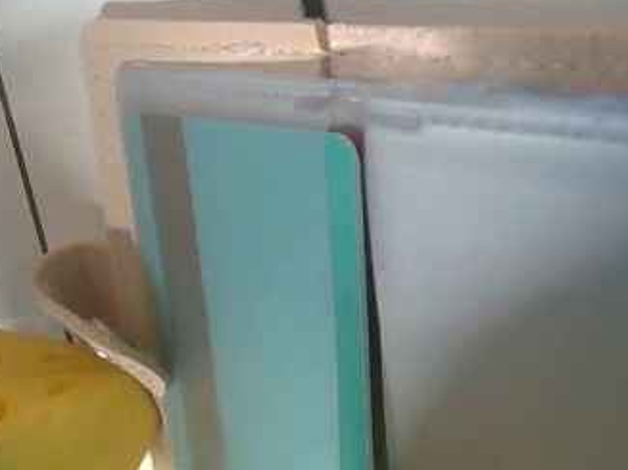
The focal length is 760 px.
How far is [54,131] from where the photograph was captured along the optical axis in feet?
0.494

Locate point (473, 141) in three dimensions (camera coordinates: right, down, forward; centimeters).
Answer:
(1.4, -0.8, 6.7)

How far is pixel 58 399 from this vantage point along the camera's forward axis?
0.126 meters

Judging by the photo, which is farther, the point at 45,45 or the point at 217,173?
the point at 45,45

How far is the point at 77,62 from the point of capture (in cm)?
13.6

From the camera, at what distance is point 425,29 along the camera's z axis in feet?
0.257

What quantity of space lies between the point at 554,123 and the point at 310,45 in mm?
36

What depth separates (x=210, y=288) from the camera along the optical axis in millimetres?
106

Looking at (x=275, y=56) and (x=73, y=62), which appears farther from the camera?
(x=73, y=62)

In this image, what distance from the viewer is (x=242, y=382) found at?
0.345 ft

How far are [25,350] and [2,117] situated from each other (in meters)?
0.054

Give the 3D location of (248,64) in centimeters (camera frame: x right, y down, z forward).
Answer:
(-0.8, -2.1, 9.6)

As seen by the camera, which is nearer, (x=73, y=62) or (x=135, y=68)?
(x=135, y=68)

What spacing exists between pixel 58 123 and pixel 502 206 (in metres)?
0.107

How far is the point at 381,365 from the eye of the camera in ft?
0.269

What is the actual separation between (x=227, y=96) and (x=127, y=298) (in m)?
0.055

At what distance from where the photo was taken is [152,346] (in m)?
0.130

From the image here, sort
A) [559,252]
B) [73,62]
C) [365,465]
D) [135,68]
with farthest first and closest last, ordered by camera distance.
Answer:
[73,62], [135,68], [365,465], [559,252]

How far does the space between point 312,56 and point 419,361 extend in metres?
0.037

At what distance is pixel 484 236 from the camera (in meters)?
0.068

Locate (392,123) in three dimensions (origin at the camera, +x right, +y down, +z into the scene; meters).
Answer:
(0.008, -0.011, 0.074)

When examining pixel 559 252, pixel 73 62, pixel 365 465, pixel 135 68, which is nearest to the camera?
pixel 559 252

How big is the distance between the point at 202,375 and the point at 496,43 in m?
0.067
